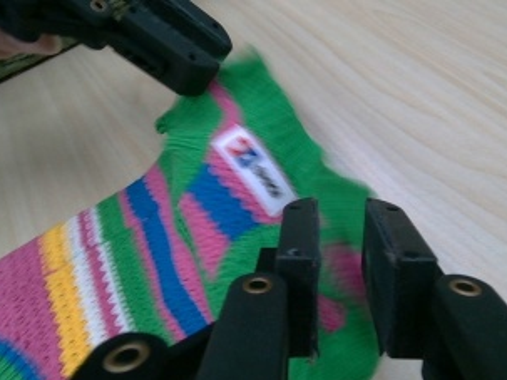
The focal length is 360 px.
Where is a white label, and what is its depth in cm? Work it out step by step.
Position in the image: (236, 146)
Endpoints: (242, 180), (270, 158)
Size in pixels = sqrt((270 - 242)^2 + (180 - 158)^2) = 36 px
True size: about 1.5 cm
Depth = focal length * true size / size in pixels = 360 * 1.5 / 36 = 15.0 cm
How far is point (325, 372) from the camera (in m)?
0.123
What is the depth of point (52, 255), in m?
0.190
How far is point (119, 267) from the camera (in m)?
0.182
